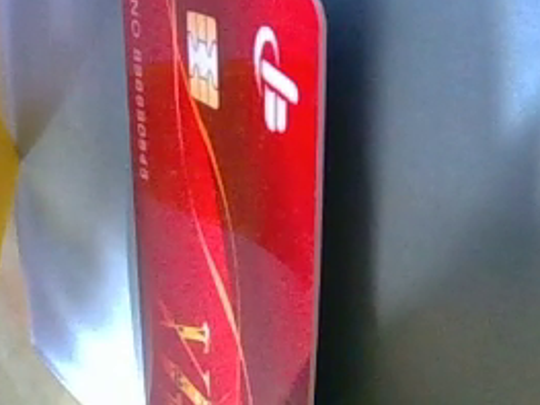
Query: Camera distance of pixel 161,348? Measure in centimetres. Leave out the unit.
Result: 12.7
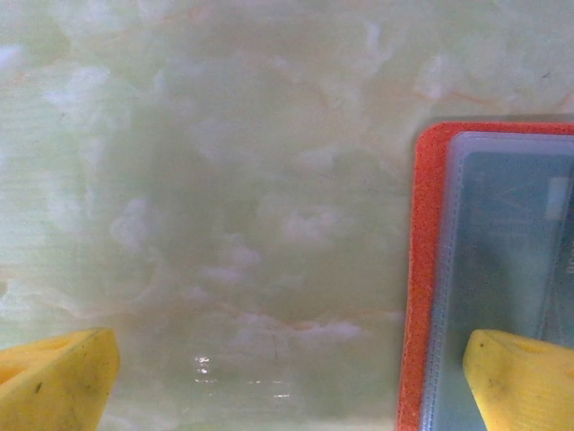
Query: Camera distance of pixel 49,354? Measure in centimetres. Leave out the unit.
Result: 7.2
